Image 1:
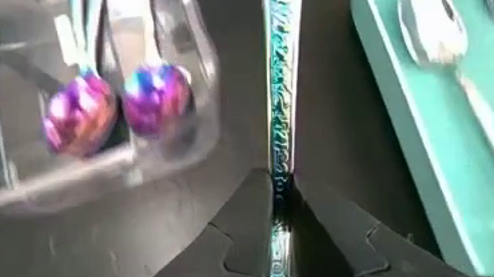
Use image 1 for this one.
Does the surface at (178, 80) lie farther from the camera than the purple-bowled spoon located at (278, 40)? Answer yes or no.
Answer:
yes
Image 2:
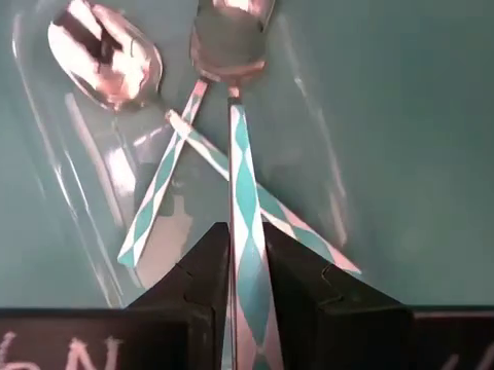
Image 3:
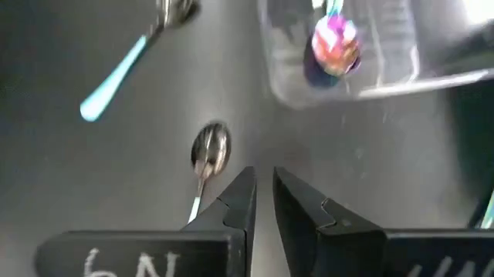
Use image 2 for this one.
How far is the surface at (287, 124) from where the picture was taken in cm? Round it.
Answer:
18 cm
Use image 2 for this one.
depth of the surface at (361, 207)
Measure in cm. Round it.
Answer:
18 cm
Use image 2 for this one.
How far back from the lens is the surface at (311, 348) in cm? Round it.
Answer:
6 cm
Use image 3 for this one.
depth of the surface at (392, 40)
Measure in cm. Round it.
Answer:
25 cm
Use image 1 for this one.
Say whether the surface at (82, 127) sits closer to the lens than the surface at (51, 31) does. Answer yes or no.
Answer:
yes
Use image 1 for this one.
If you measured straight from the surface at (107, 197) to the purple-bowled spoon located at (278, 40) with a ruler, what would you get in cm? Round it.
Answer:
22 cm
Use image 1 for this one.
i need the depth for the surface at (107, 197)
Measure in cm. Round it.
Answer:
28 cm
